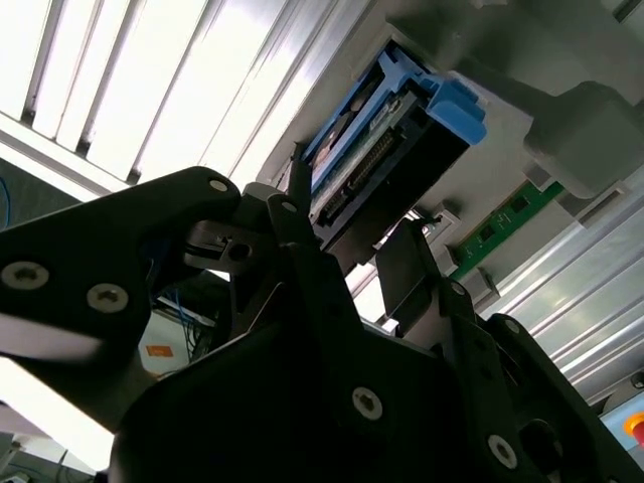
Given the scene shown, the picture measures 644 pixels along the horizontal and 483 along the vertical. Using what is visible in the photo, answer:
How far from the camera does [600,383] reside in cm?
38.5

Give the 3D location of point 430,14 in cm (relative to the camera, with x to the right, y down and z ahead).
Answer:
(6.3, -12.9, 22.6)

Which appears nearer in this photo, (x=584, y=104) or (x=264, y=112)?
(x=584, y=104)

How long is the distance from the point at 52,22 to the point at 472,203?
0.981 feet

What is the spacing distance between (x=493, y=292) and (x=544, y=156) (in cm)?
19.3

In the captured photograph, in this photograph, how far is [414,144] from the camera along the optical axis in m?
0.12

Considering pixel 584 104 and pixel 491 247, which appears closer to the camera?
pixel 584 104

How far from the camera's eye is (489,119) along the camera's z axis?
0.832ft

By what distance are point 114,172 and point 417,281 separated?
0.26 meters

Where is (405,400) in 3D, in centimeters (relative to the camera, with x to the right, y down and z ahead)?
(1.6, 3.0, 7.3)

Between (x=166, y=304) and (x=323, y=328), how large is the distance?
3.857 ft

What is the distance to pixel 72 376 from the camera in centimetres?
6.1

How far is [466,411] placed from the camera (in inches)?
2.80

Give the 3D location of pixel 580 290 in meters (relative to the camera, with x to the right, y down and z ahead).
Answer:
(0.216, 0.043, 0.329)

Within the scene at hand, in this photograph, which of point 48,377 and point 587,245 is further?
point 587,245

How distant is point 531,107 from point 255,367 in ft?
0.43

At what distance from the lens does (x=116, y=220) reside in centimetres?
7.9

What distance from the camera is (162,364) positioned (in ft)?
4.61

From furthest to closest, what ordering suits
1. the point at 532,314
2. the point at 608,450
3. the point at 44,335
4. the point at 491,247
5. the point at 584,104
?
the point at 532,314 → the point at 491,247 → the point at 584,104 → the point at 608,450 → the point at 44,335

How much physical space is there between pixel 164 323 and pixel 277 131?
1.19 meters

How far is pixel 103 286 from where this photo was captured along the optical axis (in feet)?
0.21

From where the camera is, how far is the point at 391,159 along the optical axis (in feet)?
0.41

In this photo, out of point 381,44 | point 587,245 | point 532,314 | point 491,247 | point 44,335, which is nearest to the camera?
point 44,335
